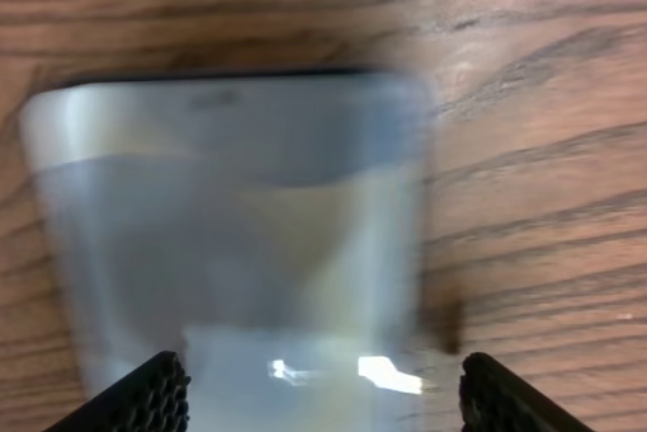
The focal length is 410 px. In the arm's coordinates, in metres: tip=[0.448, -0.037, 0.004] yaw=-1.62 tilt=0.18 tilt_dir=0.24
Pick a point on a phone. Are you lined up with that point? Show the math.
Phone: at (230, 182)
Spot straight below the gripper: (312, 348)
Error right in the image ≈ -0.019 m
Error up in the image ≈ 0.043 m
Image right, in the arm's axes = (cos(yaw), sin(yaw)) = (cos(-1.62), sin(-1.62)) = (-0.049, -0.999)
Image up, in the arm's axes = (-sin(yaw), cos(yaw)) = (0.999, -0.049)
Move = error right · image right + error up · image up = -0.019 · (-0.049, -0.999) + 0.043 · (0.999, -0.049) = (0.044, 0.017) m
Goal = tip + move = (0.448, -0.037) + (0.044, 0.017) = (0.492, -0.020) m
Length of the move = √(0.044² + 0.017²) = 0.047 m
Lined up (within 0.02 m)? 0.047 ≥ 0.02, so no
